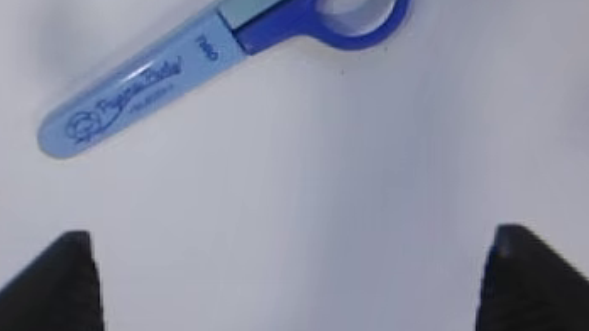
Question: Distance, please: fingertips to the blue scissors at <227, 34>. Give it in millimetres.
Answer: about 131 millimetres

